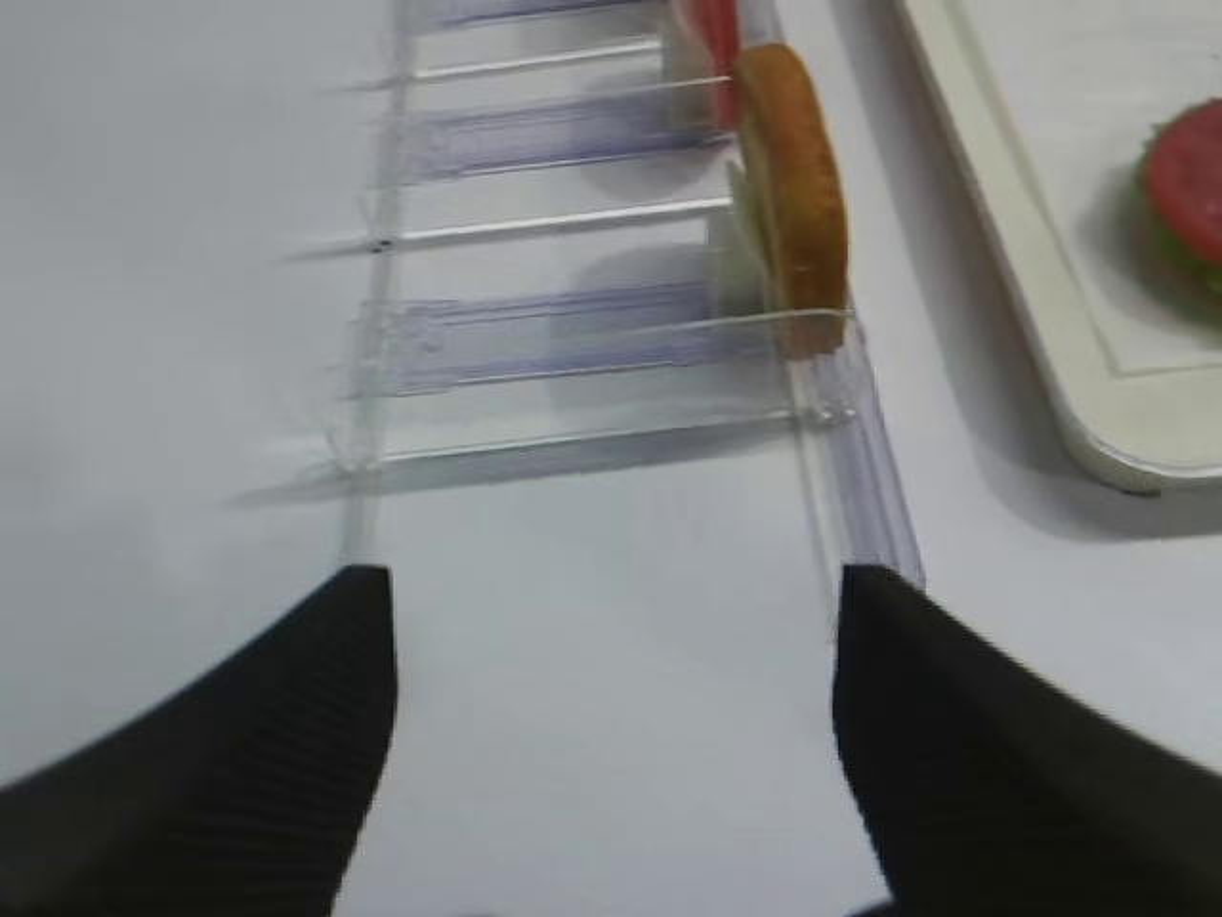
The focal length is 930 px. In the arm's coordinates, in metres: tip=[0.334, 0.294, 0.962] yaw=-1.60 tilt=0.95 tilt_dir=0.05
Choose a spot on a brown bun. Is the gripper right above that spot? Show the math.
Brown bun: at (787, 148)
Where the gripper would land: (683, 834)
Offset right in the image ~ 0.042 m
Offset up in the image ~ 0.162 m
Image right, in the arm's axes = (cos(yaw), sin(yaw)) = (cos(-1.60), sin(-1.60)) = (-0.029, -1.000)
Image up, in the arm's axes = (-sin(yaw), cos(yaw)) = (1.000, -0.029)
Move = offset right * image right + offset up * image up = 0.042 * (-0.029, -1.000) + 0.162 * (1.000, -0.029) = (0.161, -0.047) m
New position = tip + move = (0.334, 0.294) + (0.161, -0.047) = (0.495, 0.247) m
Length of the move = sqrt(0.161**2 + (-0.047)**2) = 0.168 m
Lined up (within 0.02 m)? 0.168 >= 0.02, so no
